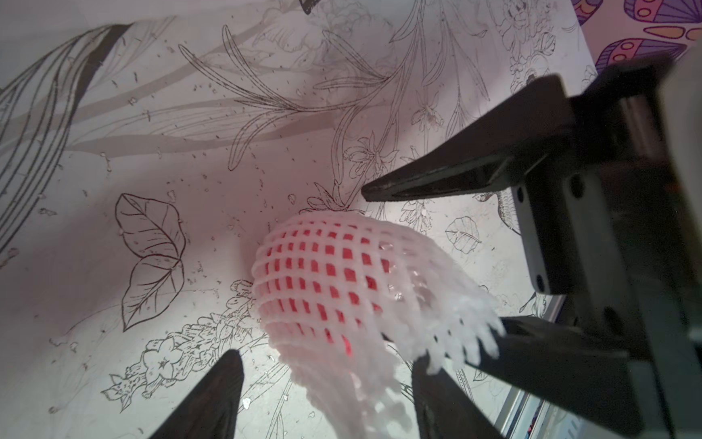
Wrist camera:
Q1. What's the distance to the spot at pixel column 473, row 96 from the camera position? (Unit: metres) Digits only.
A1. 0.282

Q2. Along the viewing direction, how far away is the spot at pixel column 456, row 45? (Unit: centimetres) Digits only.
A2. 27.2

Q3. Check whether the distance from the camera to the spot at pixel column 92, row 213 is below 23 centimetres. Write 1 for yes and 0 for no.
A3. 1

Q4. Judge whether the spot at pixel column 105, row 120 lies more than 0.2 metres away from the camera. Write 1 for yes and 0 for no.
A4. 0

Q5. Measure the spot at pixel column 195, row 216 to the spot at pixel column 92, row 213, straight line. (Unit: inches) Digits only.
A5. 1.8

